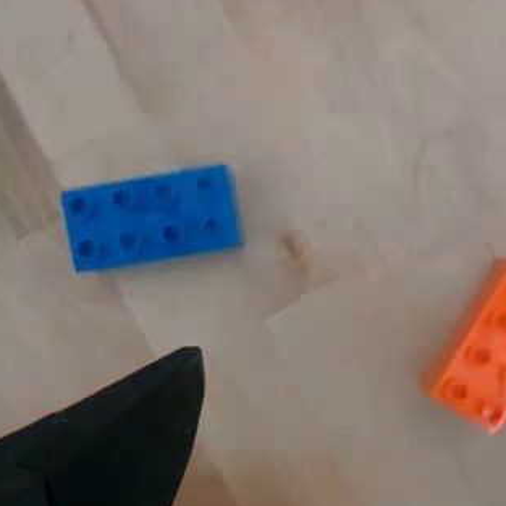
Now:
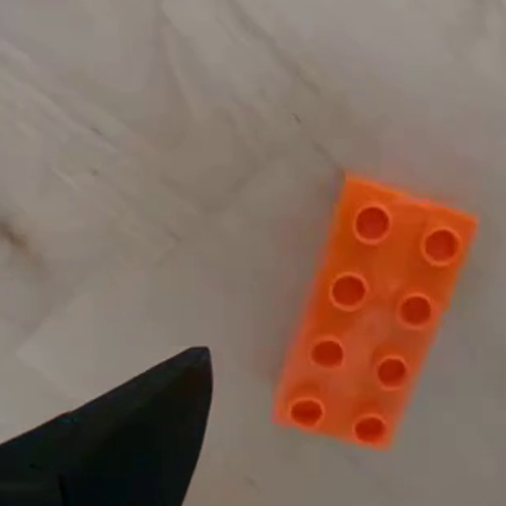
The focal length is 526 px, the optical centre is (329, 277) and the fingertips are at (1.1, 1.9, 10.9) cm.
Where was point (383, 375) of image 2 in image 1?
out of view
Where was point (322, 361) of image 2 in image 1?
[477, 361]
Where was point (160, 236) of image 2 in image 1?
[381, 267]
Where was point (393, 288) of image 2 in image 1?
out of view
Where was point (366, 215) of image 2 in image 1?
out of view
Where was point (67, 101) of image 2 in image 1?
[353, 179]
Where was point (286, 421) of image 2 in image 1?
[445, 396]
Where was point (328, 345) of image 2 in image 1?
[483, 352]
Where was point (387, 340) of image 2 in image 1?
out of view
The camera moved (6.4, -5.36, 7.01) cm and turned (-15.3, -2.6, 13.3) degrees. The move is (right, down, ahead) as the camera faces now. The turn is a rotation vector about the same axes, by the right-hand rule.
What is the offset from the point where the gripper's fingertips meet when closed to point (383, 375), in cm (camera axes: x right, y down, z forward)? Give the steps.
Same point in image 1: out of view, so can't triangulate
Depth ≈ 12.2 cm
Right of the camera = (x - centre x) * depth / focal length = (383 - 329) * 12.2 / 526 = 1.3 cm
Down from the camera = (y - centre y) * depth / focal length = (375 - 277) * 12.2 / 526 = 2.3 cm
From the fingertips = (right, down, depth) - fingertips = (1.3, 2.3, 12.2) - (1.1, 1.9, 10.9) = (0.2, 0.4, 1.3) cm
Between the fingers? maybe
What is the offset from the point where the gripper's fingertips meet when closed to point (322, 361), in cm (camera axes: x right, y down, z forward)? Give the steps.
Same point in image 1: (477, 361)
Lens distortion: small
Corrected for the turn = (477, 361) rotated by (15.3, 2.6, -13.3) degrees = (503, 181)
Parallax in x = 503 - 322 = 181 px
Pixels from centre = 503 - 329 = 174 px
Depth = (focal length * move right - pixels from centre * move ahead) / parallax = (526 * 6.4 - 174 * 7.01) / 181 = (3366.4 - 1219.74) / 181 = 2146.66 / 181 = 11.9 cm
Right of the camera = (x - centre x) * depth / focal length = (322 - 329) * 11.9 / 526 = -0.2 cm
Down from the camera = (y - centre y) * depth / focal length = (361 - 277) * 11.9 / 526 = 1.9 cm
From the fingertips = (right, down, depth) - fingertips = (-0.2, 1.9, 11.9) - (1.1, 1.9, 10.9) = (-1.3, 0.0, 1.0) cm
Between the fingers? maybe
